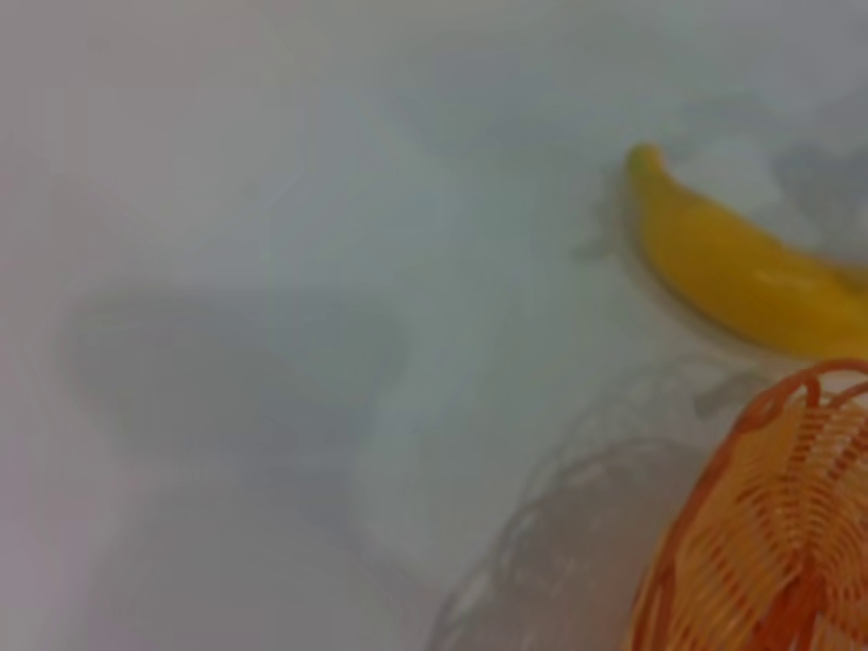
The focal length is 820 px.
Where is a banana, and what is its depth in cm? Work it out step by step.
Position in the image: (800, 305)
Endpoints: (712, 317), (762, 231)
Apparent size = √((762 - 712)² + (317 - 231)²) = 99 px
Actual size ≈ 3.8 cm
Depth = focal length · actual size / apparent size = 820 · 3.8 / 99 = 31.5 cm
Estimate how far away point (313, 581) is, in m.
0.240
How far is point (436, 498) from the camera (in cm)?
26.4
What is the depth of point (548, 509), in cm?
27.3
